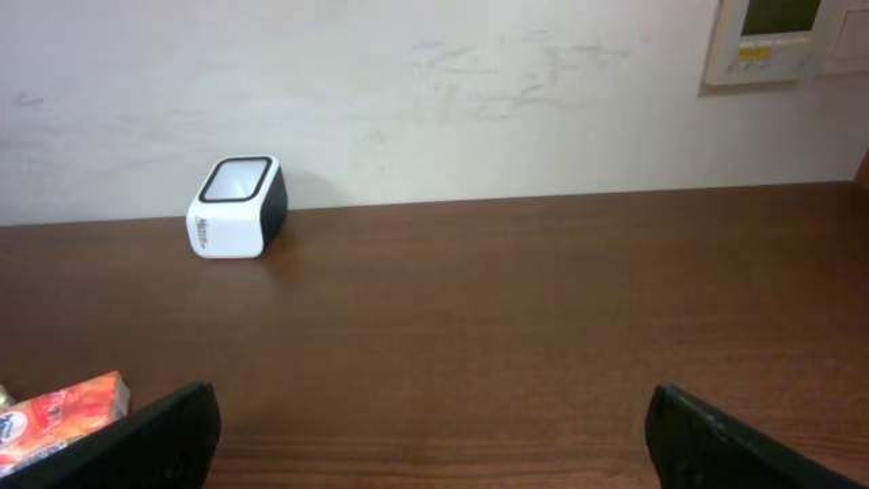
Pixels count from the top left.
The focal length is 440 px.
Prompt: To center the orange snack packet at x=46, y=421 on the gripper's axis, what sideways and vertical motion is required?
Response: left by 25.0cm, down by 15.3cm

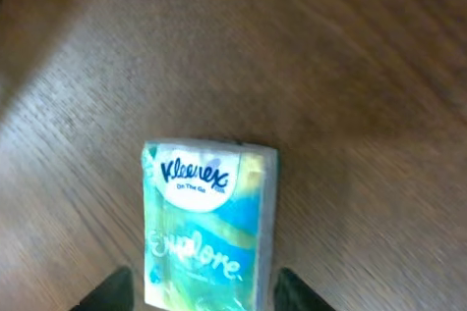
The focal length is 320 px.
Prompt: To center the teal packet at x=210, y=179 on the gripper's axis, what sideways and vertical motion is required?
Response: right by 0.3cm, up by 2.0cm

